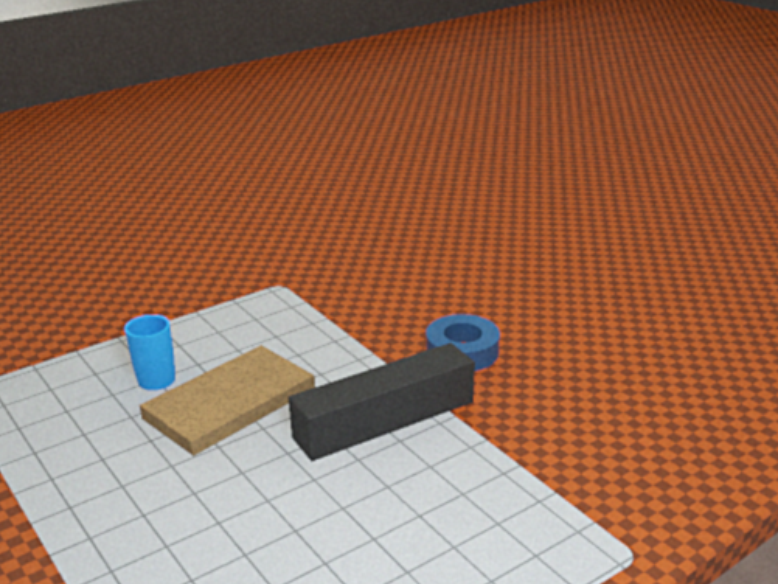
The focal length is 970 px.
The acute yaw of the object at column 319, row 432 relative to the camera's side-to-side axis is 30 deg.
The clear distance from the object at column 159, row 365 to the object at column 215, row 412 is 2.1 centimetres.
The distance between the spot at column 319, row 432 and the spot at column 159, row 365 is 15.8 centimetres.
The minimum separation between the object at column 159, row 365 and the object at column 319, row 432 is 12.3 centimetres.
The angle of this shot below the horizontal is 29 deg.
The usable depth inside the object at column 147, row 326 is 4.3 centimetres.
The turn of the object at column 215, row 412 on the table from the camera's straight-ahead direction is 45 deg.
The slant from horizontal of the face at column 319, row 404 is 1 deg.
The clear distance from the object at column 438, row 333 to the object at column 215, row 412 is 9.9 centimetres.
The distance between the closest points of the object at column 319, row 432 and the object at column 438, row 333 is 1.7 centimetres.
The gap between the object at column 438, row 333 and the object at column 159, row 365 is 20.3 centimetres.
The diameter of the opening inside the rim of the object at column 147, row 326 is 3.0 centimetres.
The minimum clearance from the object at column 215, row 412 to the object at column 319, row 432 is 3.5 centimetres.
